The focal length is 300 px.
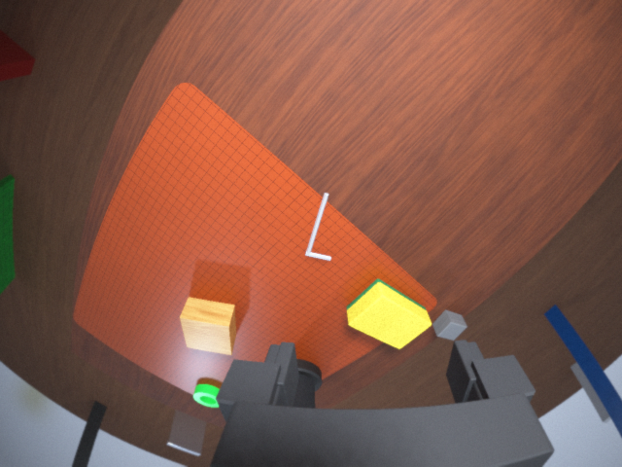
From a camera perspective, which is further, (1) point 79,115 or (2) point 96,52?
(1) point 79,115

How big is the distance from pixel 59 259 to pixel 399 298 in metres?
1.879

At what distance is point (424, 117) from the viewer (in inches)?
10.03

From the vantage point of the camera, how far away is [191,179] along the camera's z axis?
0.958 feet

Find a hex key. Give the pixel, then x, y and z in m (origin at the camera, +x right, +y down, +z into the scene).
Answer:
(316,230), at (0.006, -0.004, 0.315)

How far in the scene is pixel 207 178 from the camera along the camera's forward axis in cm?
29.2

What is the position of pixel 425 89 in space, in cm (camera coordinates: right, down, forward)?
(10.2, -13.4, 24.1)

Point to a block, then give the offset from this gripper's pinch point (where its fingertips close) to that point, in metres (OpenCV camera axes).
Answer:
(209, 325), offset (-0.156, 0.050, 0.215)

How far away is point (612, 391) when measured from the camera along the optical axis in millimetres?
841

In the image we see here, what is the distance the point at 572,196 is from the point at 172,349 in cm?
64.1

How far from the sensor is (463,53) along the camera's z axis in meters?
0.220

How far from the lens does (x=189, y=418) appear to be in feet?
6.419

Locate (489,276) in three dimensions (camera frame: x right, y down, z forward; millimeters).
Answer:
(239, 60, 353)

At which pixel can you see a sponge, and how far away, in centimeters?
(388, 314), 33.9 centimeters

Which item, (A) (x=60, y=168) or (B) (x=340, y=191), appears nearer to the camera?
(B) (x=340, y=191)

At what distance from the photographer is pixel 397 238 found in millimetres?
324

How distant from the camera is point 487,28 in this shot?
0.203 m

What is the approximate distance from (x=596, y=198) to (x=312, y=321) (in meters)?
1.695

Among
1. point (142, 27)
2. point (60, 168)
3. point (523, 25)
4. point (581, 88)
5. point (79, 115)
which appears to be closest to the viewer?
point (523, 25)

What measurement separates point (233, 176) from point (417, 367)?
6.127ft
